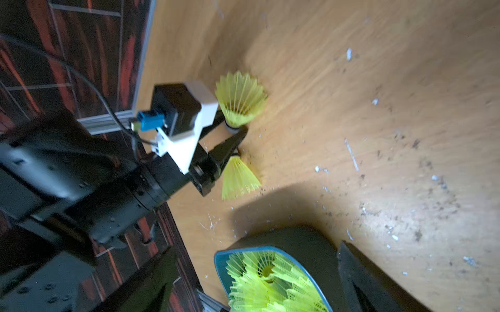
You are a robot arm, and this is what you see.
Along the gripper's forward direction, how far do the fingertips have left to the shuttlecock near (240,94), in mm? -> Approx. 189mm
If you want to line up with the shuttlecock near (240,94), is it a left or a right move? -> Left
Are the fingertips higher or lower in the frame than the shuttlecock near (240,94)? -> Lower
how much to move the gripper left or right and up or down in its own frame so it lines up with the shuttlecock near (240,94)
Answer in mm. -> 17mm to the left; 50mm up
